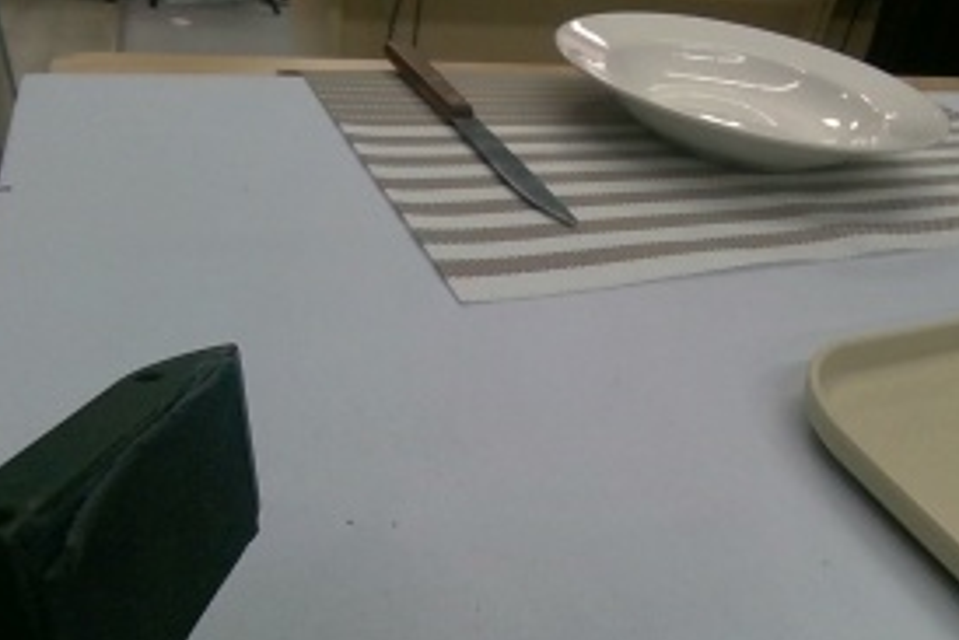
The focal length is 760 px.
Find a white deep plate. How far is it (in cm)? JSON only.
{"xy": [747, 92], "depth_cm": 46.1}
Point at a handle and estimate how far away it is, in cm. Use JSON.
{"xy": [421, 75], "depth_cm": 40.1}
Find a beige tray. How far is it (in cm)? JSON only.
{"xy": [911, 386], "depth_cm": 24.6}
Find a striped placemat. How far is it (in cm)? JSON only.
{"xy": [684, 215], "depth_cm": 33.3}
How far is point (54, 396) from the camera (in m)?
0.190
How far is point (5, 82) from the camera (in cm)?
153.5
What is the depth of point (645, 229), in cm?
31.5
